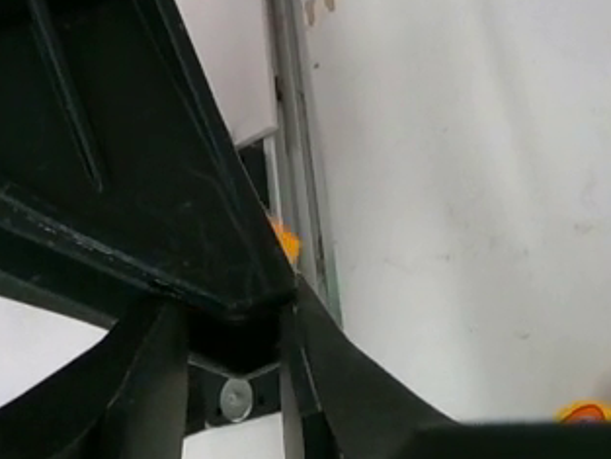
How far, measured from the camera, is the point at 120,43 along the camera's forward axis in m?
0.147

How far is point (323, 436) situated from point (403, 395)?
0.051 feet

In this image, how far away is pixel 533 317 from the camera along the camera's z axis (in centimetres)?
41.5

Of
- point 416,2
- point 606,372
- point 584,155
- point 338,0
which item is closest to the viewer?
point 606,372

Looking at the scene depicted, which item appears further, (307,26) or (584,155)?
(307,26)

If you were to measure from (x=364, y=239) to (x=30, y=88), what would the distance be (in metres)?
0.372

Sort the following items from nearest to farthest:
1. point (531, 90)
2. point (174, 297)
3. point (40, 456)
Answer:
1. point (40, 456)
2. point (174, 297)
3. point (531, 90)

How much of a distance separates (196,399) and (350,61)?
0.265m

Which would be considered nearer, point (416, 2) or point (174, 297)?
point (174, 297)

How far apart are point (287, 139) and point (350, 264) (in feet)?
0.391

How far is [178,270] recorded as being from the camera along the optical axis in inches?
5.02

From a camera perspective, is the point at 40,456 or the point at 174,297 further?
the point at 174,297

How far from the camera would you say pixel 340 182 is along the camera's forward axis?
1.726 ft

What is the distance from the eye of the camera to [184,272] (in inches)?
5.01

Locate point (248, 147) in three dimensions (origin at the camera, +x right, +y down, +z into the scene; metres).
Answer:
(-0.044, -0.064, 0.593)

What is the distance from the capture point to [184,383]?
0.146 meters

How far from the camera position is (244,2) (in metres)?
0.635

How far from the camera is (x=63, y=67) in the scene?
5.42 inches

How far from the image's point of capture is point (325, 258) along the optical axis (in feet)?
1.704

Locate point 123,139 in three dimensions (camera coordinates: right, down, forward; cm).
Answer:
(-3.3, -1.6, 13.8)

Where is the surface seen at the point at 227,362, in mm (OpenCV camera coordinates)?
(-15, 25, 145)

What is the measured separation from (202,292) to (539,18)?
0.386 meters

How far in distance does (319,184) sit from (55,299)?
1.275 feet
